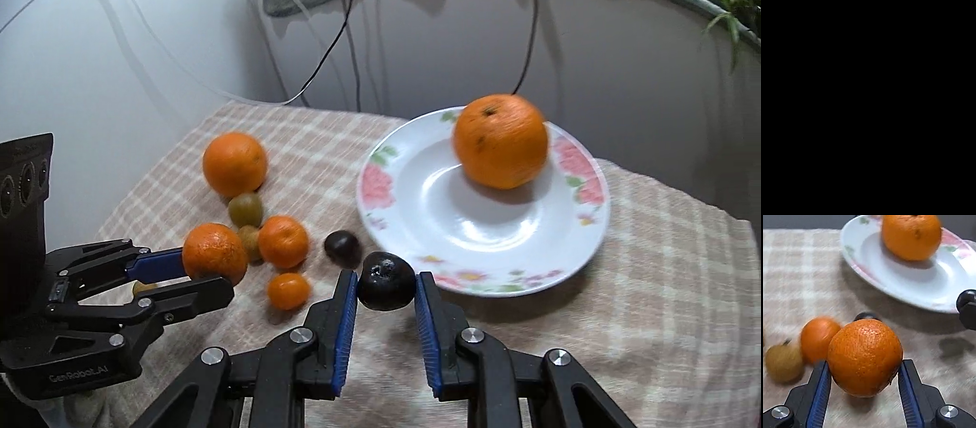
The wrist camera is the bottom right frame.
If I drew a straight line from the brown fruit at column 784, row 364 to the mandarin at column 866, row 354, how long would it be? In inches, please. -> 2.9 in
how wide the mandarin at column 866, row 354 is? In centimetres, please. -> 3.7 cm
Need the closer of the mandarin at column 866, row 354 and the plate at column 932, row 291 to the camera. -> the mandarin
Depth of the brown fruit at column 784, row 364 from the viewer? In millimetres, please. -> 150 mm
